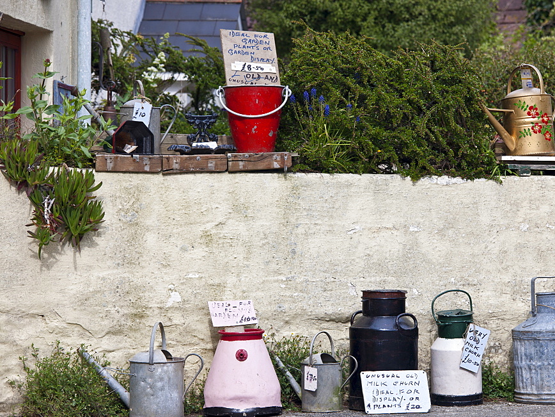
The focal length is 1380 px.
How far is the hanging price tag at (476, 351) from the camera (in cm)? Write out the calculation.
Edges: (480, 326), (467, 369)
Physical size ≈ 30.5 cm
Size in pixels = √((480 - 467)² + (369 - 326)²) = 45 px
Depth = focal length × physical size / size in pixels = 1380 × 30.5 / 45 = 935.3 cm
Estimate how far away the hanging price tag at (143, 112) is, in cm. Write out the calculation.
Edges: (148, 102), (145, 124)
Physical size ≈ 17.5 cm
Size in pixels = √((148 - 145)² + (124 - 102)²) = 22 px
Depth = focal length × physical size / size in pixels = 1380 × 17.5 / 22 = 1097.7 cm
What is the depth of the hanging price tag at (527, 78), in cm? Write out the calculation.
Edges: (525, 67), (527, 88)
Physical size ≈ 16.9 cm
Size in pixels = √((527 - 525)² + (88 - 67)²) = 21 px
Depth = focal length × physical size / size in pixels = 1380 × 16.9 / 21 = 1110.6 cm
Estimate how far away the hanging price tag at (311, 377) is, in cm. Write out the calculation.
Edges: (311, 366), (310, 390)
Physical size ≈ 15.9 cm
Size in pixels = √((311 - 310)² + (390 - 366)²) = 24 px
Depth = focal length × physical size / size in pixels = 1380 × 15.9 / 24 = 914.2 cm
